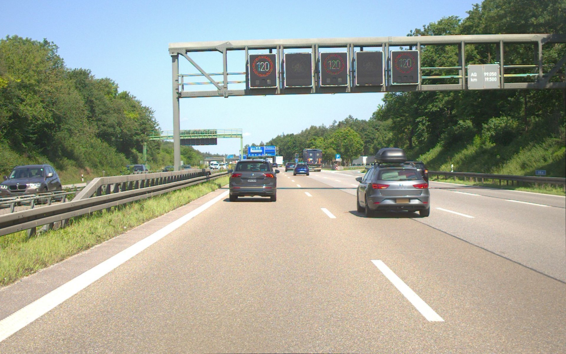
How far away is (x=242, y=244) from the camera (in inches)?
719

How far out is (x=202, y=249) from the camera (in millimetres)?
17253

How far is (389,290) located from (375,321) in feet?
7.07

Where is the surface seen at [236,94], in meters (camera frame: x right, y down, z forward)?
(-2.42, -4.25, 54.94)

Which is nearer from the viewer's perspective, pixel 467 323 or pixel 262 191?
pixel 467 323

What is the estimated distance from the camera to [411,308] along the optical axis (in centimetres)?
1043

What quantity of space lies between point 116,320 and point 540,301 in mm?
4555

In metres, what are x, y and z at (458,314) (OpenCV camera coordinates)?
(1.76, 1.39, 10.04)

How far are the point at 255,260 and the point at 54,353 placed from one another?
24.7 feet

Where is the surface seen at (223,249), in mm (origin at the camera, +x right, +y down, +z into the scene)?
(-977, 1296, 17266)

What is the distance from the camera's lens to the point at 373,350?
8.05 meters

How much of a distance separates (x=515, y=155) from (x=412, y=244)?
6158cm

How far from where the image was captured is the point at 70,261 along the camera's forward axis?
1506 cm

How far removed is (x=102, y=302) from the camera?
10.8m

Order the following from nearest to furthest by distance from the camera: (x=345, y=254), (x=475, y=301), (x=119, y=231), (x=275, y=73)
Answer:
(x=475, y=301) < (x=345, y=254) < (x=119, y=231) < (x=275, y=73)

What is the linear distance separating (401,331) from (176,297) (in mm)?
3163

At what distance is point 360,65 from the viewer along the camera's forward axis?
178 ft

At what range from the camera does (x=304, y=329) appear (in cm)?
914

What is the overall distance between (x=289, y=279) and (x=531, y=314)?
3775 millimetres

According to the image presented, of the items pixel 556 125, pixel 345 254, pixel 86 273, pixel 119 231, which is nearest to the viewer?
pixel 86 273

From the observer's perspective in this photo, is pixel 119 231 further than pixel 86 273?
Yes

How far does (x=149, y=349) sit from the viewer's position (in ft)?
26.5
